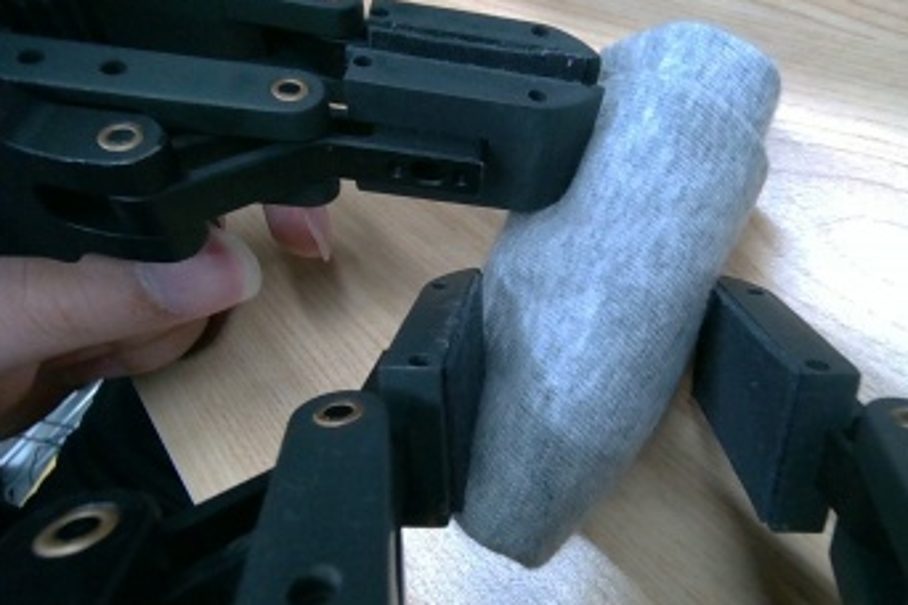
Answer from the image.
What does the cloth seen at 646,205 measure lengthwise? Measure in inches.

3.1 inches

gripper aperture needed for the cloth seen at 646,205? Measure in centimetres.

3.3 centimetres

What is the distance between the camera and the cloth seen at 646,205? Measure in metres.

0.080 metres

